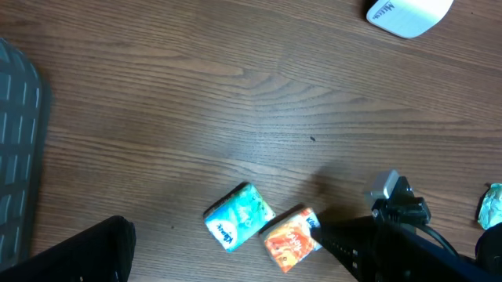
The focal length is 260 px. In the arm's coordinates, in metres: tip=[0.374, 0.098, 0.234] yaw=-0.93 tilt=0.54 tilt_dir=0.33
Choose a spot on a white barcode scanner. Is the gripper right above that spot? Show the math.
White barcode scanner: at (405, 16)
Where the gripper would land: (217, 177)
Offset right in the picture ≈ 0.246 m
Offset up in the picture ≈ 0.219 m
Picture right, in the arm's axes = (cos(yaw), sin(yaw)) = (cos(-0.93), sin(-0.93)) = (0.598, -0.802)
Picture up, in the arm's axes = (-sin(yaw), cos(yaw)) = (0.802, 0.598)
Move = offset right × picture right + offset up × picture up = 0.246 × (0.598, -0.802) + 0.219 × (0.802, 0.598) = (0.323, -0.066) m
Goal = tip + move = (0.374, 0.098) + (0.323, -0.066) = (0.697, 0.032) m
Distance to move = √(0.323² + (-0.066)²) = 0.330 m
Lined up (within 0.02 m)? 0.330 ≥ 0.02, so no
